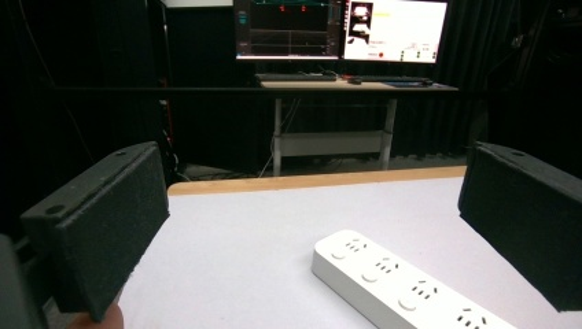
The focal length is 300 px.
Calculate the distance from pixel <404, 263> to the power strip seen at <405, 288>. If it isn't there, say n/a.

Around 1.5 inches.

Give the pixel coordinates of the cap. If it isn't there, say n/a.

n/a

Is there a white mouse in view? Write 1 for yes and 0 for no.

0

